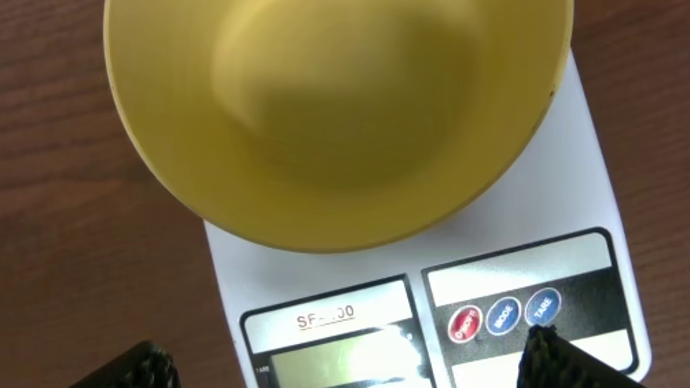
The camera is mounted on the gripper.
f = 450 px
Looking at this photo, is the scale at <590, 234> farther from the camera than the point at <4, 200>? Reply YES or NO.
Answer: NO
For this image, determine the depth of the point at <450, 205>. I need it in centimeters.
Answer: Its depth is about 10.8 centimeters.
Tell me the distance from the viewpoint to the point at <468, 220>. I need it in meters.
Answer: It's 0.165 meters away.
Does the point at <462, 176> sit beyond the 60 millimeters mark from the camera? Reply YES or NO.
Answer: YES
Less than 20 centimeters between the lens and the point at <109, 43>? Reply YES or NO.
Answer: YES
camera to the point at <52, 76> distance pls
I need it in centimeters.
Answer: 21.7 centimeters from the camera.
